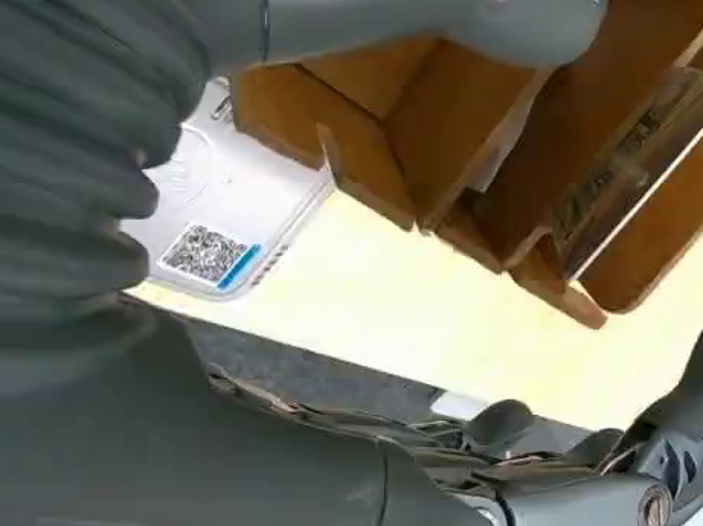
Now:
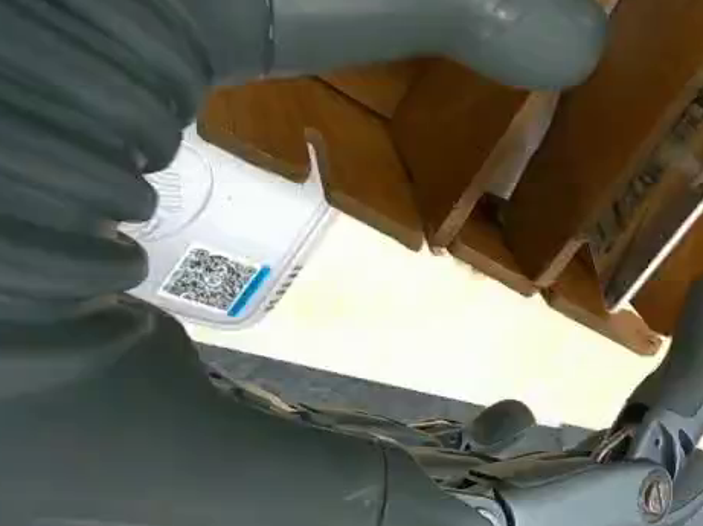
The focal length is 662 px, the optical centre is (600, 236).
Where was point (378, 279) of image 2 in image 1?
[353, 262]
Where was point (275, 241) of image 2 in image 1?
[267, 221]
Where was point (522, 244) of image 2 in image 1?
[495, 231]
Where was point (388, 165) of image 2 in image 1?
[383, 159]
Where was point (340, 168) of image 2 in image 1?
[345, 158]
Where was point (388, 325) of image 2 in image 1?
[358, 305]
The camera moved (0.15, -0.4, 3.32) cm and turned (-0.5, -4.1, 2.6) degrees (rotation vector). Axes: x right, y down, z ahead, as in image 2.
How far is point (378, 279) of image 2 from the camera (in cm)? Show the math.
Same point in image 1: (353, 262)
Lens distortion: small
Corrected for the turn = (353, 262) rotated by (0.5, 4.1, -2.6) degrees = (407, 266)
Shift in x = 407 - 378 = 29 px
Pixels from centre = 407 - 600 = -193 px
Depth = (focal length * move right - pixels from centre * move ahead) / shift = (662 * 0.15 - (-193) * 3.32) / 29 = (99.3 - (-640.76)) / 29 = 740.06 / 29 = 25.5 cm
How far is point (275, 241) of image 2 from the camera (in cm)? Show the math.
Same point in image 1: (267, 221)
Lens distortion: small
Corrected for the turn = (267, 221) rotated by (0.5, 4.1, -2.6) degrees = (324, 229)
Shift in x = 324 - 275 = 49 px
Pixels from centre = 324 - 600 = -276 px
Depth = (focal length * move right - pixels from centre * move ahead) / shift = (662 * 0.15 - (-276) * 3.32) / 49 = (99.3 - (-916.32)) / 49 = 1015.62 / 49 = 20.7 cm
